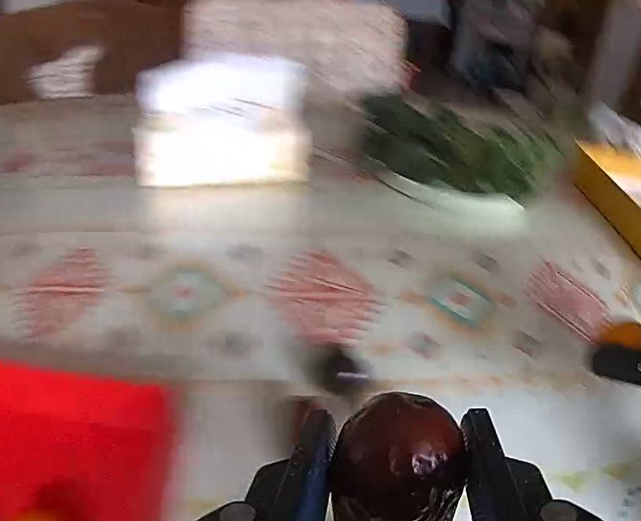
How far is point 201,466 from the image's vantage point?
0.682 ft

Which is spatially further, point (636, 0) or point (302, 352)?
point (636, 0)

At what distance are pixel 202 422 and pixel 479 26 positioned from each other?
13.177 feet

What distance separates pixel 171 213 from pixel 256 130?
0.100m

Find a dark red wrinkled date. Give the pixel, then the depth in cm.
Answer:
[398, 492], 9.2 cm

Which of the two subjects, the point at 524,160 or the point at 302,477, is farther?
the point at 524,160

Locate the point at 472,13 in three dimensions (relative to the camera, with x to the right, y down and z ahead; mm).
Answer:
(1156, -2056, 3409)

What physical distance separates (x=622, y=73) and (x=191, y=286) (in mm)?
3035

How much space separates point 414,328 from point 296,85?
253 millimetres

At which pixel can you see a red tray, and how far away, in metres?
(11, 435), 0.202 metres

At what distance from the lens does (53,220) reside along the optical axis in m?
0.364

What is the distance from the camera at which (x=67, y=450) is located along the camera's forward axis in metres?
0.201

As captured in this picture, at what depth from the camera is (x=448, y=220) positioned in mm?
406

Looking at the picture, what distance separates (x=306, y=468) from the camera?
0.091 m

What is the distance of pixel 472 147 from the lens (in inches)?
16.27

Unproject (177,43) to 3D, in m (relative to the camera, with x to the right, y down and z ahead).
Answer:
(-0.285, -0.411, 0.820)

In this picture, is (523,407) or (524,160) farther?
(524,160)

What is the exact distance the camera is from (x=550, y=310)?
0.318 m

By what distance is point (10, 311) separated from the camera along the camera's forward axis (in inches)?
10.88
